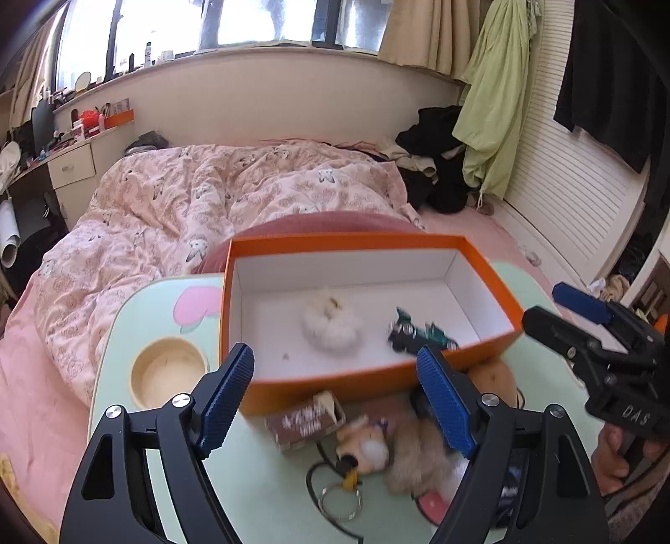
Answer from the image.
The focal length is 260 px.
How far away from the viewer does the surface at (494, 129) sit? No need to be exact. 74 cm
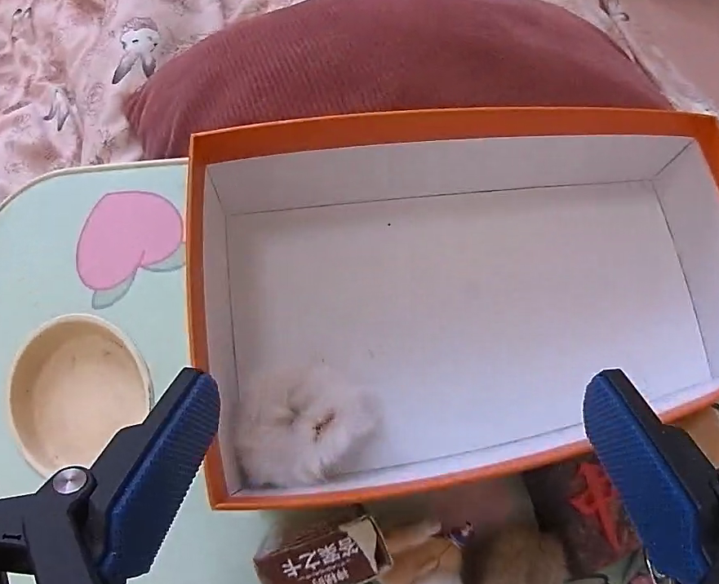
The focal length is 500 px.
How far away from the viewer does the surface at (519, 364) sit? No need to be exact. 22 cm
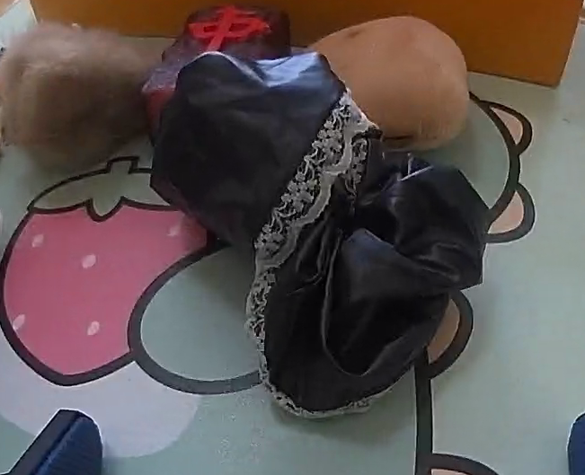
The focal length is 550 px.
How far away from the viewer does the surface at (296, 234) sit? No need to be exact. 11 cm
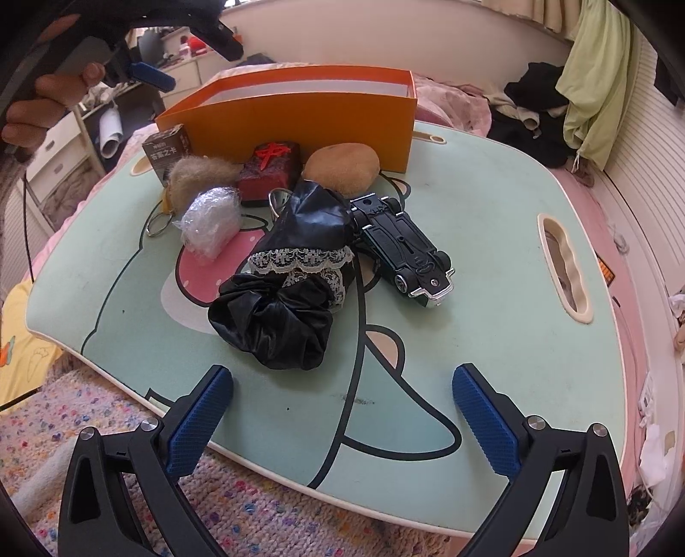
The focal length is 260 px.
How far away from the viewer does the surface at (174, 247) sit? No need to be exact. 16 cm
